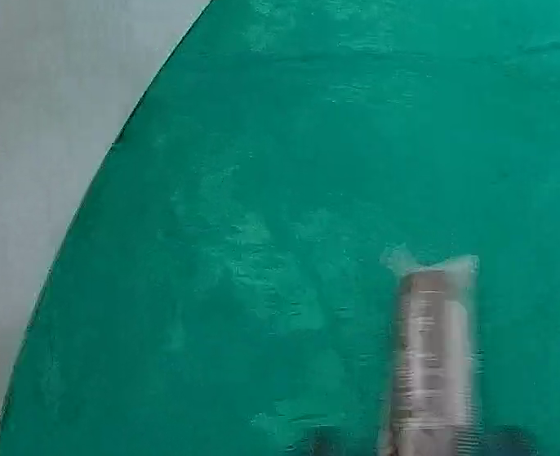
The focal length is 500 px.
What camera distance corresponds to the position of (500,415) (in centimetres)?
11.8

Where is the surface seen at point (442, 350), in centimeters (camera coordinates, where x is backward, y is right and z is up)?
(-11.7, 4.0, -3.0)

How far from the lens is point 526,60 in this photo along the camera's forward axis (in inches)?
8.90

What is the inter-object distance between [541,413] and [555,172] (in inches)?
3.93

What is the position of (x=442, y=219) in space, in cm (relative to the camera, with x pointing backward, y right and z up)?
(-16.4, 5.4, 0.3)

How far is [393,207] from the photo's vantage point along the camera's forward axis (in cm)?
17.0

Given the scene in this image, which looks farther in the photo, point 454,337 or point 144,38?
point 144,38

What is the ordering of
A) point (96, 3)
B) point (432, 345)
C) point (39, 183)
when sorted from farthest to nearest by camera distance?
point (96, 3), point (39, 183), point (432, 345)

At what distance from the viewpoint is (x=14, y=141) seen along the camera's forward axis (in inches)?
6.15

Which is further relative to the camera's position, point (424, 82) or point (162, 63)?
point (162, 63)

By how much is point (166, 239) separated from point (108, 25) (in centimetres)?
10.4

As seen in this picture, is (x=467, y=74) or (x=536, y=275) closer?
(x=536, y=275)

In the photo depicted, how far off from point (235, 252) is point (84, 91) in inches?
3.85

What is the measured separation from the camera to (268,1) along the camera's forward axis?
29.4 cm

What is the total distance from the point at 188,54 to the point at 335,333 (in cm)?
18.5

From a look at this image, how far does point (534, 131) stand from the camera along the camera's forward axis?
0.19 meters

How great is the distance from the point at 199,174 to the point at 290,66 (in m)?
0.08

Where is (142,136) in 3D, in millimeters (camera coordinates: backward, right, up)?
(-218, -63, 41)

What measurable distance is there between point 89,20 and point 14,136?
0.06 m

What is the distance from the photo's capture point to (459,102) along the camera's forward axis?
0.20 m

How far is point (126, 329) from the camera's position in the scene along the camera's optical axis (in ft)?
0.51

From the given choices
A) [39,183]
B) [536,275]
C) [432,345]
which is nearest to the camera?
[432,345]

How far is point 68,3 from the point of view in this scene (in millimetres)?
174
